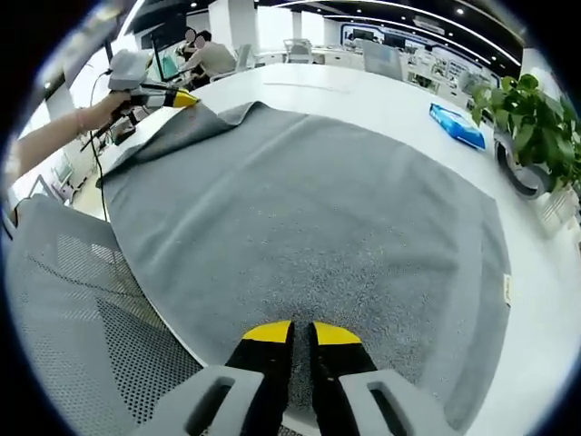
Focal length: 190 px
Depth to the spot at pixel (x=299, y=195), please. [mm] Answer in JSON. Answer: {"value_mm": 180}
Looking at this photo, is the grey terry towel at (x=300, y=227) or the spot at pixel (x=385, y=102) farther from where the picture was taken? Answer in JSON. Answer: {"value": "spot at pixel (x=385, y=102)"}
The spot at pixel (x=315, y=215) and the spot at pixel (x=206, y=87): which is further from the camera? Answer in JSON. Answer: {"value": "spot at pixel (x=206, y=87)"}
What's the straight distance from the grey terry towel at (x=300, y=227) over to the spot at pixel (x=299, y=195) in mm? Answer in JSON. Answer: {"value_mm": 37}
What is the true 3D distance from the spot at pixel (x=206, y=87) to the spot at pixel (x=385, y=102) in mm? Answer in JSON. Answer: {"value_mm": 751}
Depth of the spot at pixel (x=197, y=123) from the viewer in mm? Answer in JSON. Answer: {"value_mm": 254}
